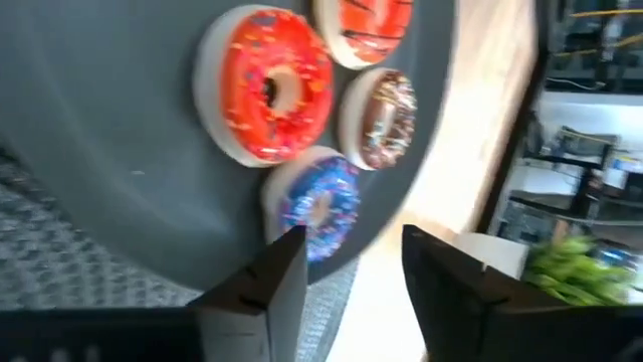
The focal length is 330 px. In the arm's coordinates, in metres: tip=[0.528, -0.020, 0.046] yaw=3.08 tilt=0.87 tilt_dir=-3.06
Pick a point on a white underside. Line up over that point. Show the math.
White underside: at (277, 185)
Spot straight below the gripper: (307, 221)
Gap right in the picture ≈ -0.006 m
Gap up in the picture ≈ 0.014 m
Picture right, in the arm's axes = (cos(yaw), sin(yaw)) = (cos(3.08), sin(3.08)) = (-0.998, 0.062)
Picture up, in the arm's axes = (-sin(yaw), cos(yaw)) = (-0.062, -0.998)
Move = gap right * picture right + gap up * picture up = -0.006 * (-0.998, 0.062) + 0.014 * (-0.062, -0.998) = (0.005, -0.014) m
Target = tip + move = (0.528, -0.020) + (0.005, -0.014) = (0.533, -0.034) m
Length of the move = sqrt(0.005^2 + (-0.014)^2) = 0.015 m
Lined up to begin with (within 0.02 m)? 0.015 < 0.02, so yes
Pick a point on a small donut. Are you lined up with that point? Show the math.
Small donut: at (262, 81)
Spot straight below the gripper: (307, 221)
Gap right in the picture ≈ -0.021 m
Gap up in the picture ≈ 0.050 m
Picture right, in the arm's axes = (cos(yaw), sin(yaw)) = (cos(3.08), sin(3.08)) = (-0.998, 0.062)
Picture up, in the arm's axes = (-sin(yaw), cos(yaw)) = (-0.062, -0.998)
Move = gap right * picture right + gap up * picture up = -0.021 * (-0.998, 0.062) + 0.050 * (-0.062, -0.998) = (0.018, -0.051) m
Target = tip + move = (0.528, -0.020) + (0.018, -0.051) = (0.546, -0.071) m
Length of the move = sqrt(0.018^2 + (-0.051)^2) = 0.054 m
Lined up (within 0.02 m)? 0.054 >= 0.02, so no
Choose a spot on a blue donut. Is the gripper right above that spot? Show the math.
Blue donut: at (327, 180)
Spot straight below the gripper: (307, 221)
Gap right in the picture ≈ 0.008 m
Gap up in the picture ≈ 0.015 m
Picture right, in the arm's axes = (cos(yaw), sin(yaw)) = (cos(3.08), sin(3.08)) = (-0.998, 0.062)
Picture up, in the arm's axes = (-sin(yaw), cos(yaw)) = (-0.062, -0.998)
Move = gap right * picture right + gap up * picture up = 0.008 * (-0.998, 0.062) + 0.015 * (-0.062, -0.998) = (-0.009, -0.014) m
Target = tip + move = (0.528, -0.020) + (-0.009, -0.014) = (0.519, -0.034) m
Length of the move = sqrt((-0.009)^2 + (-0.014)^2) = 0.017 m
Lined up (within 0.02 m)? 0.017 < 0.02, so yes
